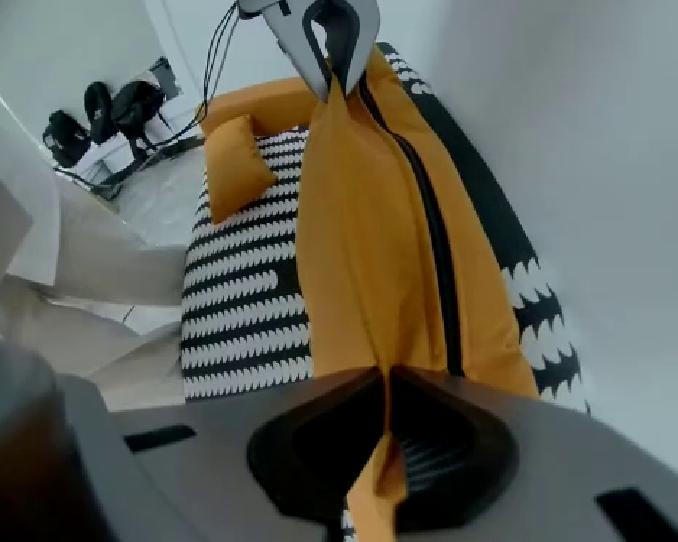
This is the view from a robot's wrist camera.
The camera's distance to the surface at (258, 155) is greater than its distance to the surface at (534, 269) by 37.2 cm.
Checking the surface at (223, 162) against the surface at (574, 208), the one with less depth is the surface at (574, 208).
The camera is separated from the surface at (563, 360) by 13.3 cm.
